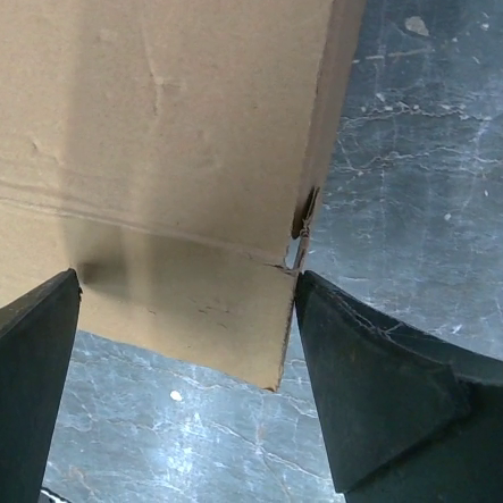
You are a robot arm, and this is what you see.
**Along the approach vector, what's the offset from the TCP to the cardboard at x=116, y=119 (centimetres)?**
2.4 cm

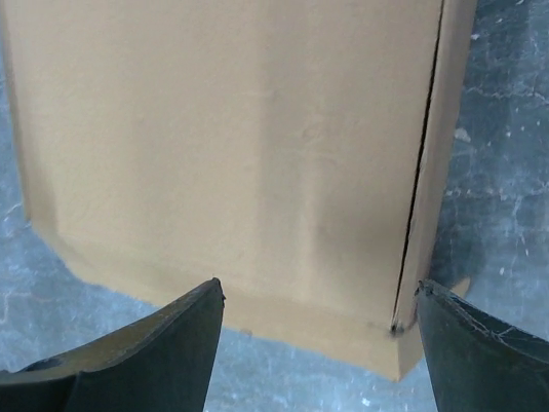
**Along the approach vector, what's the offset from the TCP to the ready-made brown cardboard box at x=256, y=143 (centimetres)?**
7.0 cm

